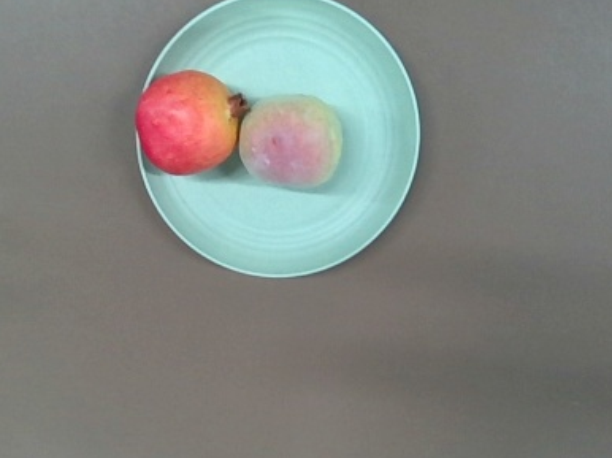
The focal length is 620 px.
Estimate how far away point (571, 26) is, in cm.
47.4
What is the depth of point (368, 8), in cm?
48.2
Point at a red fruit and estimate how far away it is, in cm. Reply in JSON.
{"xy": [186, 113], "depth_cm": 43.3}
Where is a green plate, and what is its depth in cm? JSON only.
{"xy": [268, 41], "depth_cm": 49.0}
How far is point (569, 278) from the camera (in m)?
0.528
